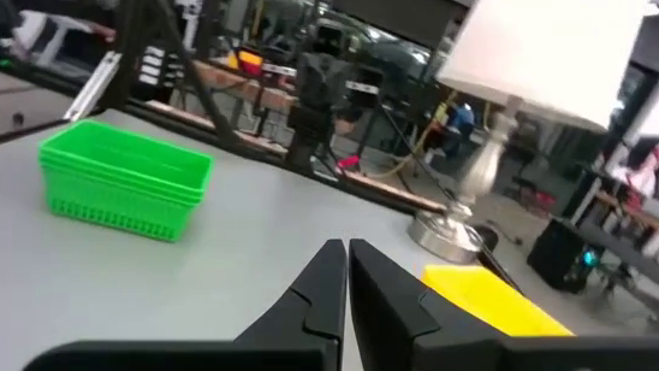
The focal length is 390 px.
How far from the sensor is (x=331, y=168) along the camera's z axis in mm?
775

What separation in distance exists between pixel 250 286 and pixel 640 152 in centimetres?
369.6

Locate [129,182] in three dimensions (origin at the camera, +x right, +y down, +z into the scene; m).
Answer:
(-0.186, -0.003, 0.358)

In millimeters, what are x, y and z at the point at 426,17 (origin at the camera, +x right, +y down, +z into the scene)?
(909, -1578, 3751)

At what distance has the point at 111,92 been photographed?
68.9 cm

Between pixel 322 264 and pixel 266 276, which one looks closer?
pixel 322 264

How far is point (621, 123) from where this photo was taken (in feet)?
13.059

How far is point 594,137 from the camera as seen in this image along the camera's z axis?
392.3 cm

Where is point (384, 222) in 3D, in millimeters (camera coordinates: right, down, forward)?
(95, 65, 691)

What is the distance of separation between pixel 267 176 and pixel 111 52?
346mm

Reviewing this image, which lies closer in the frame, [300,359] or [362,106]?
[300,359]

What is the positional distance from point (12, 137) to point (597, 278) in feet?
12.034

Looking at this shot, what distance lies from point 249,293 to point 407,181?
3539mm

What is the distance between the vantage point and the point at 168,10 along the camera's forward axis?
0.673 metres

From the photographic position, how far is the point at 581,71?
520 mm

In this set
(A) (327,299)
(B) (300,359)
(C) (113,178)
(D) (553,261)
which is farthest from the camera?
(D) (553,261)

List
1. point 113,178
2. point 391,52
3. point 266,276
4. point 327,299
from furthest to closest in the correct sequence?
point 391,52, point 266,276, point 113,178, point 327,299

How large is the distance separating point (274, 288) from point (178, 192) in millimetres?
134

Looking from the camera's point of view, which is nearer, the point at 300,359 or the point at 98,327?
the point at 300,359

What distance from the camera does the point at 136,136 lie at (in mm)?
447

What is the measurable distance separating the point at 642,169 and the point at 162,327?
374.6 cm

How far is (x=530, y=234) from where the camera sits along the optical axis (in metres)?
3.770

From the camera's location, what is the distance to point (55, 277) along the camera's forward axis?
11.79 inches
